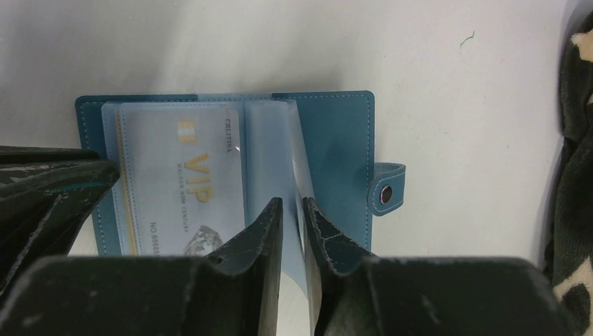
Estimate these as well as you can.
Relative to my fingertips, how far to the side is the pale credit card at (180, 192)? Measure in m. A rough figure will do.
0.06 m left
